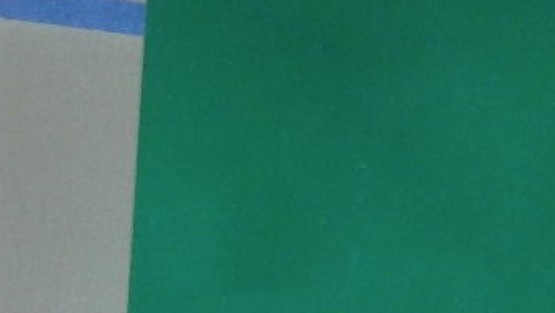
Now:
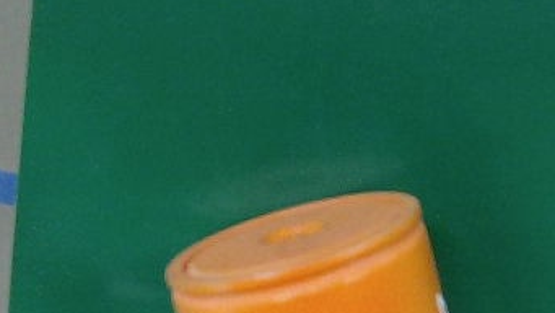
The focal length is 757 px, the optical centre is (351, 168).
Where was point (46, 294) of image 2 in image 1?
[179, 40]
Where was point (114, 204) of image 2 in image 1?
out of view
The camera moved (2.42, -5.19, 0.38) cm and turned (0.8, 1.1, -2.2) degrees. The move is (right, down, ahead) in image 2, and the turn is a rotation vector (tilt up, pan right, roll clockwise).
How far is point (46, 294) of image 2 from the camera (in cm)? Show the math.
Match in image 1: (179, 40)
Lens distortion: small
Corrected for the turn = (179, 40) rotated by (-0.8, -1.1, 2.2) degrees = (169, 44)
Disparity in y = 44 − 294 = -250 px
Pixels from centre = 44 − 168 = -124 px
Depth = (focal length × move down − pixels from centre × move ahead) / disparity = (757 × (-5.19) − (-124) × 0.38) / (-250) = (-3928.83 − (-47.12)) / (-250) = -3881.71 / (-250) = 15.5 cm
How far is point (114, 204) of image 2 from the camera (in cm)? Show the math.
Match in image 1: out of view, so can't triangulate
Estimated depth ≈ 15.2 cm
